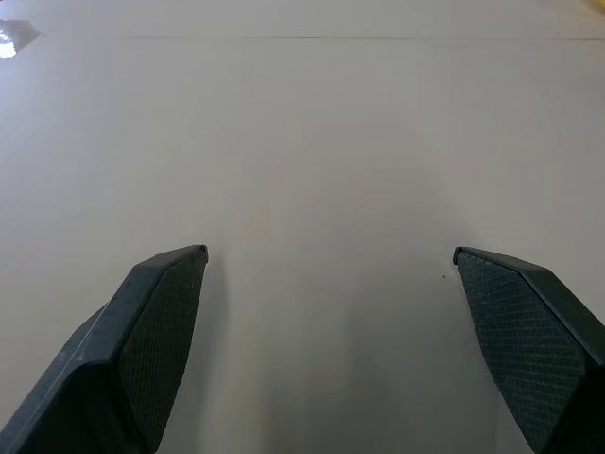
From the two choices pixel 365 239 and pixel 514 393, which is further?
pixel 365 239

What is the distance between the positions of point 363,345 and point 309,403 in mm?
20

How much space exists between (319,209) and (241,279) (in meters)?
0.035

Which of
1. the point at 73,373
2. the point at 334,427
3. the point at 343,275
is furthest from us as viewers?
the point at 343,275

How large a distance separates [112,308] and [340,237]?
70mm

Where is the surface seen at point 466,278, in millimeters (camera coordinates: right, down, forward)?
(42, 13, 94)

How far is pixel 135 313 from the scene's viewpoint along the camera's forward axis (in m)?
0.062

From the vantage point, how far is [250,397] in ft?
0.288

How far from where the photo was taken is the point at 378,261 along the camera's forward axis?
0.111 meters

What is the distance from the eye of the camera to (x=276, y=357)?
0.094 m

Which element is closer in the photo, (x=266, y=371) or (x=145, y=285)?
(x=145, y=285)

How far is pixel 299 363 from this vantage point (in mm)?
93

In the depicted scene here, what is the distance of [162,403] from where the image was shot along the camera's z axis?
6.8 centimetres

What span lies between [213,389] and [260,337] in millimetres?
17

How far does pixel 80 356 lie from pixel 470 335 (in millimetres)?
86

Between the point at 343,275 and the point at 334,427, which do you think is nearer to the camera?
the point at 334,427

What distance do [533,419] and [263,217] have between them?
3.36 inches

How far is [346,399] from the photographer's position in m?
0.087

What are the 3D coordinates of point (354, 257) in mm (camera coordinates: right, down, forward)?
(16, 9, 112)

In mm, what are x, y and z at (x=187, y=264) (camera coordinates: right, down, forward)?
(-26, 8, 84)

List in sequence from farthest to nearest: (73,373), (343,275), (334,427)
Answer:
(343,275), (334,427), (73,373)

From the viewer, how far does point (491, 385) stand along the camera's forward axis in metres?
0.085

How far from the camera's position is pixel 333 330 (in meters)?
0.098
